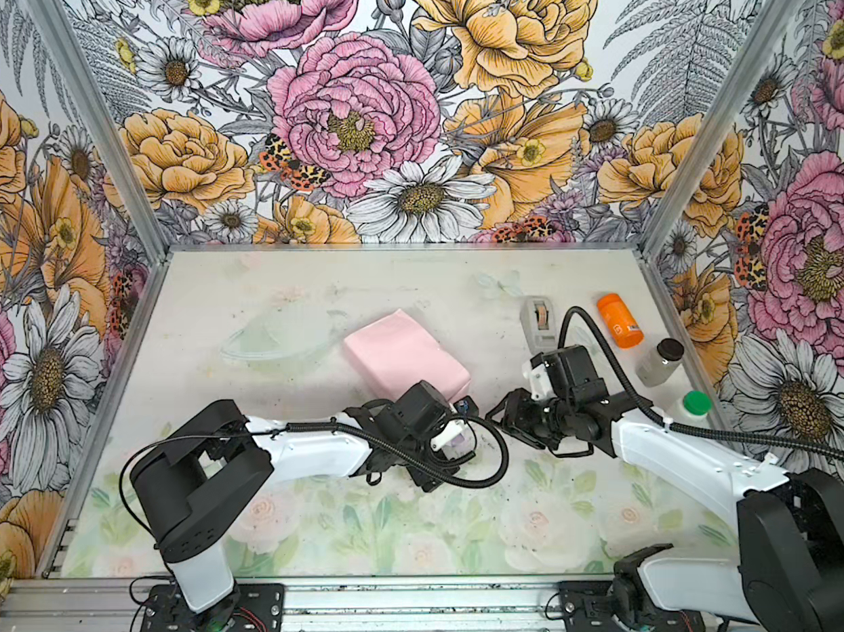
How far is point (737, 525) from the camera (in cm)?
45.5
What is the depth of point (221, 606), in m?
0.648
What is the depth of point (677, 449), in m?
0.545
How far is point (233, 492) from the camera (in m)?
0.458
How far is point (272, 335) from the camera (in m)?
1.070
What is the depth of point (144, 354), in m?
1.057
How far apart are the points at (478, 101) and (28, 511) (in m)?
1.059
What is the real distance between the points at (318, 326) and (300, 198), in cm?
30.4
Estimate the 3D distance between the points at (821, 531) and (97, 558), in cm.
92.9
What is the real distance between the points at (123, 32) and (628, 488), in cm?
117.3
